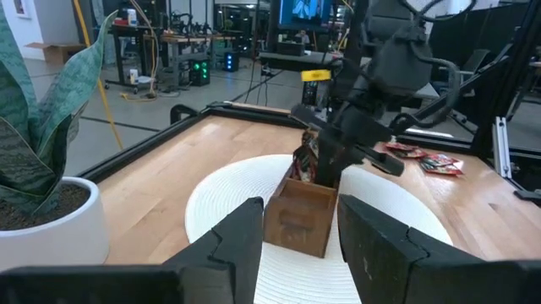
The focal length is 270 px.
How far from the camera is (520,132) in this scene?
2676 mm

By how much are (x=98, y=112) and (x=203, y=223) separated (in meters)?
3.150

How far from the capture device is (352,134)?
350 millimetres

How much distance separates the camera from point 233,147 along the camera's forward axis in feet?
1.968

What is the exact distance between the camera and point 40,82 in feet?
10.603

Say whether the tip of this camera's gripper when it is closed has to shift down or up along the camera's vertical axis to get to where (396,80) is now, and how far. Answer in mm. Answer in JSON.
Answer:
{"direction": "up", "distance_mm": 103}

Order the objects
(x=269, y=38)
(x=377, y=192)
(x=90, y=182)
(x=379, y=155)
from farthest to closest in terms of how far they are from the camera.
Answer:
(x=269, y=38), (x=377, y=192), (x=379, y=155), (x=90, y=182)

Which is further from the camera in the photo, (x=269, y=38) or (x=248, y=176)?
(x=269, y=38)

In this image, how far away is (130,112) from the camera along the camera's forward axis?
2.868 metres

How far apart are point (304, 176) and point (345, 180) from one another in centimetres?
12.7

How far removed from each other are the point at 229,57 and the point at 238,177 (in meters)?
4.213

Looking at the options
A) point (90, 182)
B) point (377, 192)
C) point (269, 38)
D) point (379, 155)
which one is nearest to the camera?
point (90, 182)

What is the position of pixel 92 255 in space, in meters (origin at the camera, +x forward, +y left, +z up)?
(0.273, 0.182, -0.101)

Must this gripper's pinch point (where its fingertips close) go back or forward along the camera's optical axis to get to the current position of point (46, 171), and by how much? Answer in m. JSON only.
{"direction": "forward", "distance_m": 0.119}

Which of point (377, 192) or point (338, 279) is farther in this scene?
point (377, 192)

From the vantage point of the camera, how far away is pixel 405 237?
6.9 cm

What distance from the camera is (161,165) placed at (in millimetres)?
500

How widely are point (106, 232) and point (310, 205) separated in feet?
0.758

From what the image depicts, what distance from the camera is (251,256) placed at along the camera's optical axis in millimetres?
80

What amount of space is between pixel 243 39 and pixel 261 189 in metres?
4.285

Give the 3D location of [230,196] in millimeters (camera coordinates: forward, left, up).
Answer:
(423, 66, -63)

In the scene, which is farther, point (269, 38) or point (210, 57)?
point (210, 57)

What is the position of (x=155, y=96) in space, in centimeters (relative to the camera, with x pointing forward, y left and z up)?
(351.6, 151.8, 75.6)

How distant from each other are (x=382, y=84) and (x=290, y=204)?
0.572ft

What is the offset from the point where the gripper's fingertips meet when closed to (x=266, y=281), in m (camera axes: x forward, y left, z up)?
(0.174, 0.016, -0.112)

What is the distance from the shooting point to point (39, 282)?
35mm

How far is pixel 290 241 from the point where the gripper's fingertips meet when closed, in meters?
0.235
